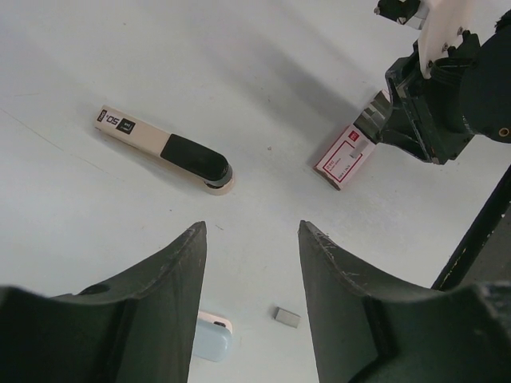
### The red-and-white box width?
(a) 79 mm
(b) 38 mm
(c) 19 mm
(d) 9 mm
b

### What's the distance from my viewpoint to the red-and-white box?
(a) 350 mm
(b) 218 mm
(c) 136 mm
a

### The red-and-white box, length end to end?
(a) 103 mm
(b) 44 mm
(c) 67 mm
c

